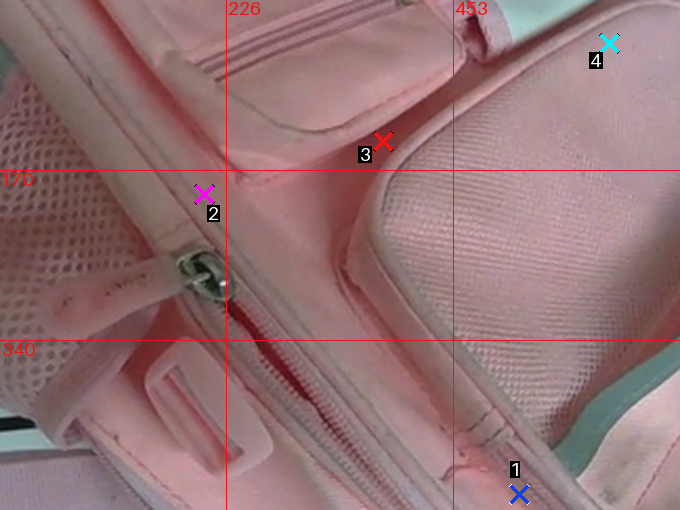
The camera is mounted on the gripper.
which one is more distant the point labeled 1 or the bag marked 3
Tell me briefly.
That would be the bag marked 3.

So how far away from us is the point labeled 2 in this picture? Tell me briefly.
Maybe 7.1 inches.

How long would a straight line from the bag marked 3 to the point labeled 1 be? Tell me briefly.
About 4.0 inches apart.

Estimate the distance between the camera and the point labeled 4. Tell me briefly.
About 11.6 inches.

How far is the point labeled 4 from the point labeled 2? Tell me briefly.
My estimate is 7.2 inches.

